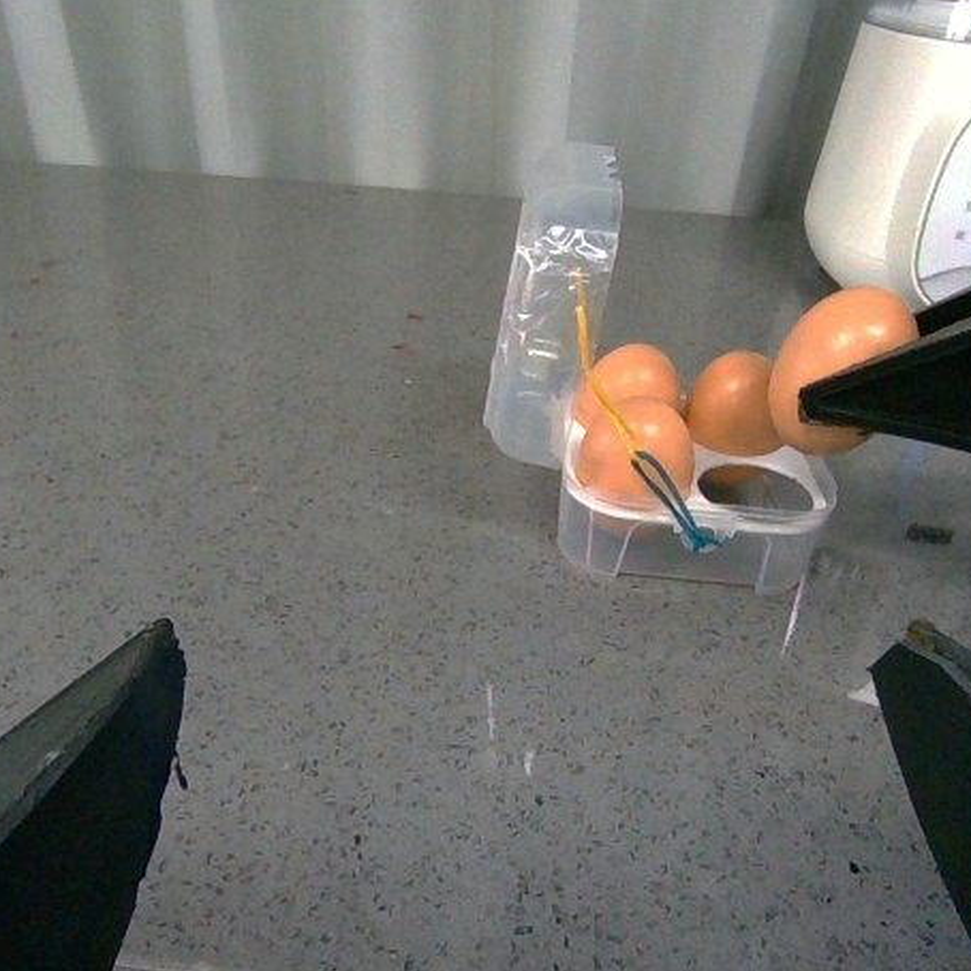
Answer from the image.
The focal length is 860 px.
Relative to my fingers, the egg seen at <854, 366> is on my right.
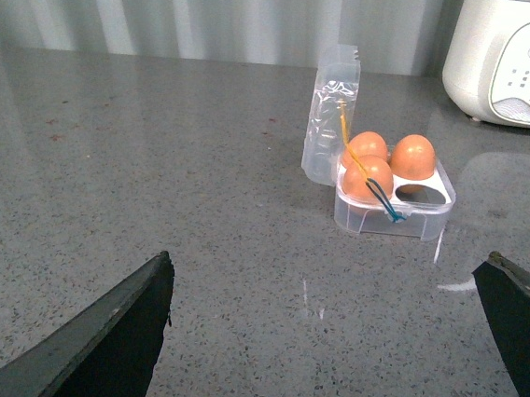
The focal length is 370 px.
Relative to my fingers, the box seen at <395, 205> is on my right.
